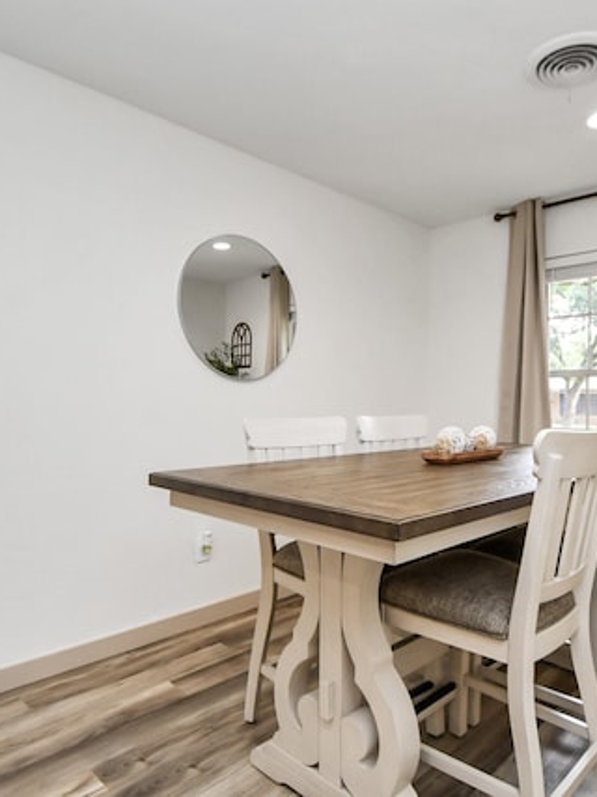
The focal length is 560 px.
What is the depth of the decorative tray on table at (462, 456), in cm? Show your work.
Edges: (420, 455), (503, 453)
True size ≈ 28.9 cm
Size in pixels = √((503 − 420)² + (455 − 453)²) = 83 px
Distance from the camera = focal length × true size ÷ size in pixels = 560 × 28.9 ÷ 83 = 195.0 cm
